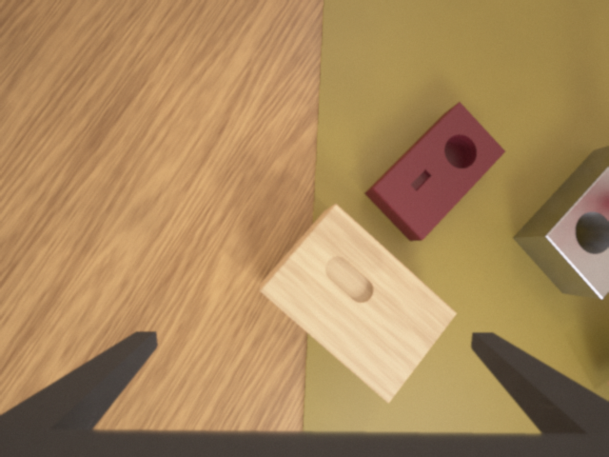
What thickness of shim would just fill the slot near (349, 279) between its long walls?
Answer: 1.2 cm.
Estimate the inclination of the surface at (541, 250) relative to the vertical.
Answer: 0 degrees.
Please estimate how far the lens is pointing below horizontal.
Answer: 82 degrees.
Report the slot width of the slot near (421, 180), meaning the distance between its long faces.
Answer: 0.5 cm.
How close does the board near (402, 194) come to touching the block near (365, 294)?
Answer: 2.0 cm.
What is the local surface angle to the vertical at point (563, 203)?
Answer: 0 degrees.
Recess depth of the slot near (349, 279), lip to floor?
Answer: 0.3 cm.
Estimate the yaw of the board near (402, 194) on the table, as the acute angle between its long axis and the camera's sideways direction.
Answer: 45 degrees.
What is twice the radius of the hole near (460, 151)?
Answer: 1.8 cm.
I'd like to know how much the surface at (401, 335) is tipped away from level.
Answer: 0 degrees.
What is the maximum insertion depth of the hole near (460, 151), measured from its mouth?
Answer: 1.1 cm.
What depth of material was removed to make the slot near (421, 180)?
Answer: 0.3 cm.
